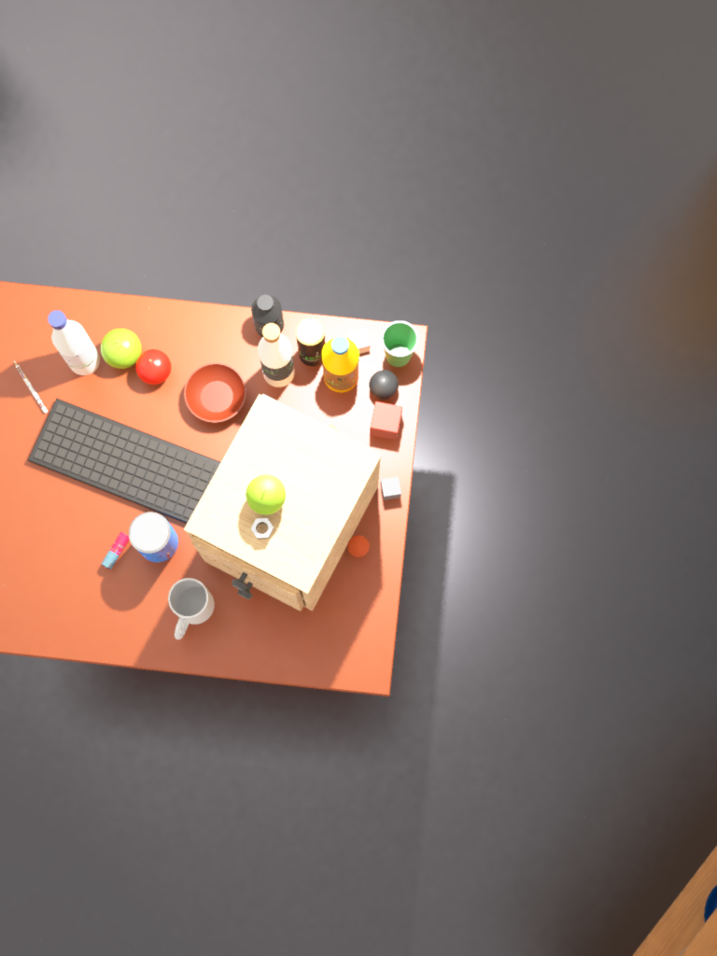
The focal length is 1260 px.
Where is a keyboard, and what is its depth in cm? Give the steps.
Location: (123, 461)
Endpoints: (111, 493), (136, 429)
Size in the image = √((136 − 111)² + (493 − 429)²) = 69 px
True size ≈ 12.8 cm
Distance from the camera = focal length × true size ÷ size in the image = 1260 × 12.8 ÷ 69 = 233.7 cm
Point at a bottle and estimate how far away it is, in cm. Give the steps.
Location: (275, 357)
Endpoints: (259, 358), (291, 351)
Size in the image = √((291 − 259)² + (358 − 351)²) = 33 px
True size ≈ 5.9 cm
Distance from the camera = focal length × true size ÷ size in the image = 1260 × 5.9 ÷ 33 = 225.3 cm
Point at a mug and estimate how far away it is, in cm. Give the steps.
Location: (189, 604)
Endpoints: (172, 586), (198, 623)
Size in the image = √((198 − 172)² + (623 − 586)²) = 45 px
True size ≈ 8.0 cm
Distance from the camera = focal length × true size ÷ size in the image = 1260 × 8.0 ÷ 45 = 224.0 cm
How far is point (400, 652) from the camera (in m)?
3.092
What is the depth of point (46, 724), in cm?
305.1
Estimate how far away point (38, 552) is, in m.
2.336
